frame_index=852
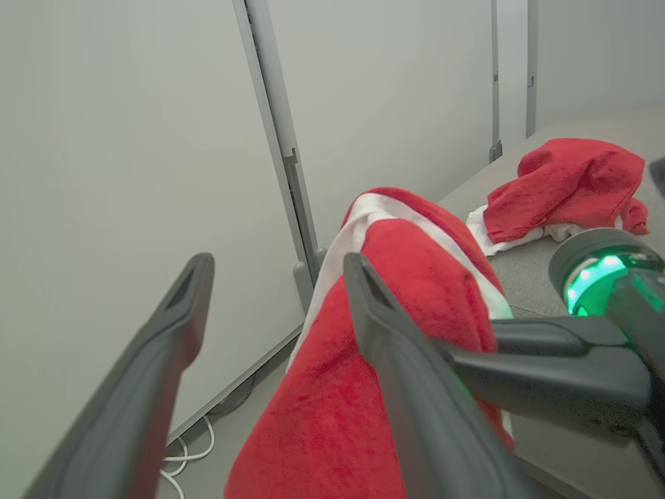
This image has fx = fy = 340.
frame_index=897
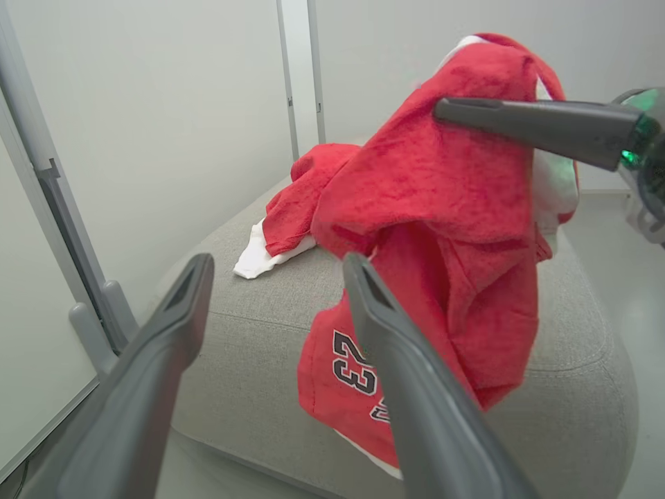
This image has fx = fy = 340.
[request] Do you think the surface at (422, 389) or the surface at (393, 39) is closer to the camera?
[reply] the surface at (422, 389)
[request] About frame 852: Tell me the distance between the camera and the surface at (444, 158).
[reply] about 1269 mm
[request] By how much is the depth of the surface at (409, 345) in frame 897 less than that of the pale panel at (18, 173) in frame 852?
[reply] 332 mm
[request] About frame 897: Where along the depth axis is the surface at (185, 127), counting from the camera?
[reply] about 846 mm
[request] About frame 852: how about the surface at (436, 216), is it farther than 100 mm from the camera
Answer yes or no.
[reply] yes
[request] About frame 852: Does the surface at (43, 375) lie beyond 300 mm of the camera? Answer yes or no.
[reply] yes
